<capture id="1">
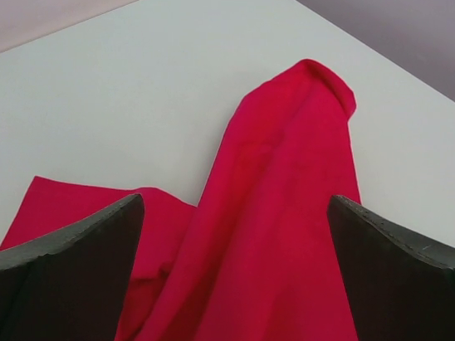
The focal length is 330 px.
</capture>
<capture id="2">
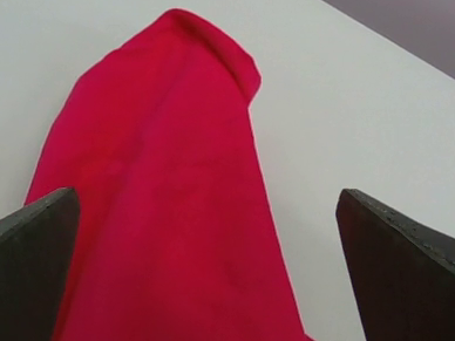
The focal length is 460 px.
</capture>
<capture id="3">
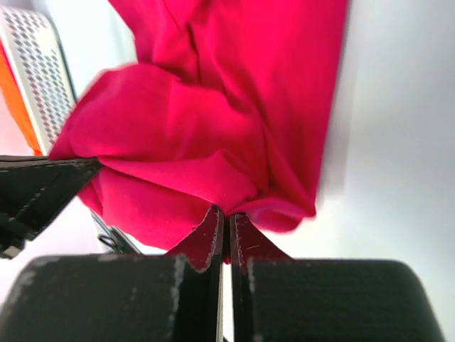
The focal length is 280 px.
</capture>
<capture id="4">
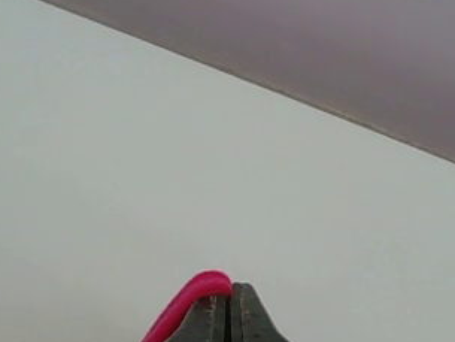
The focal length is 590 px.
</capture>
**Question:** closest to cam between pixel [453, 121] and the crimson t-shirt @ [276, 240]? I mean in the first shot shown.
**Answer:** The crimson t-shirt @ [276, 240]

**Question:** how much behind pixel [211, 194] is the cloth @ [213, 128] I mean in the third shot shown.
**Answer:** Approximately 5.1 centimetres

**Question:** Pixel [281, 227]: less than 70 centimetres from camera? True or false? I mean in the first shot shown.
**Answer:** True

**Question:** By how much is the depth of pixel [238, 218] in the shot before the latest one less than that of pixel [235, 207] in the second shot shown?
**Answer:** 15.7 centimetres

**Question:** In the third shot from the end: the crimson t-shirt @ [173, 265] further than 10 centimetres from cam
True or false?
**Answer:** True

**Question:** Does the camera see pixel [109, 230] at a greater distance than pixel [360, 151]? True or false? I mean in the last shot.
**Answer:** False

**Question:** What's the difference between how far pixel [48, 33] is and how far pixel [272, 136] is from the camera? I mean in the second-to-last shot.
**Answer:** Approximately 31.3 centimetres

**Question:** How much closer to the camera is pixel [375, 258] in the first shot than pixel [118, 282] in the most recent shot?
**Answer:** 20.5 centimetres

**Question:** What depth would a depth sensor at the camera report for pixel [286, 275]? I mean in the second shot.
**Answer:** Approximately 26.0 centimetres

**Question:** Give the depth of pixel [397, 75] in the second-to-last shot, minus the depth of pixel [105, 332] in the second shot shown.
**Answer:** -10.3 centimetres

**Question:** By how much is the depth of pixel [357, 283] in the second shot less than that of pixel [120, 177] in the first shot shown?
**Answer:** 19.9 centimetres

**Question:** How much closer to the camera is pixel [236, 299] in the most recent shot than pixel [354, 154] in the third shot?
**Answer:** 2.2 centimetres

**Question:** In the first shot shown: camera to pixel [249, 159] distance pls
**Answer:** Approximately 31.6 centimetres

